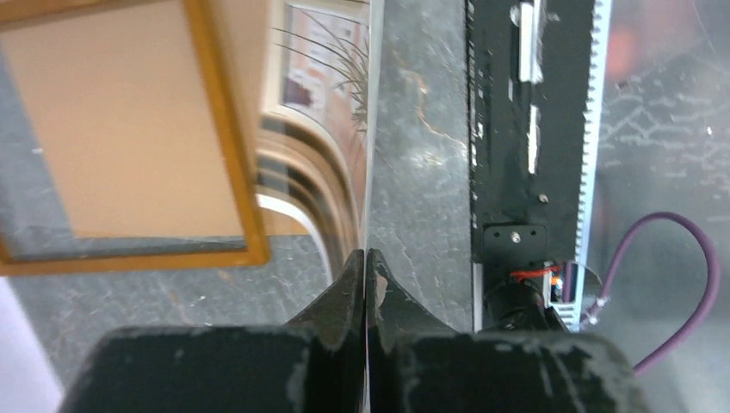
the point at (250,174) depth:
45 cm
farther from viewpoint the point at (104,294) vs the point at (289,98):
The point at (104,294)
the point at (646,286) camera distance:
43 cm
the point at (586,271) observed depth:
44 cm
depth reading for the point at (133,95):
44 cm
viewer distance to the point at (322,258):
48 cm
est. distance the point at (250,174) to the point at (586,271):
42 cm
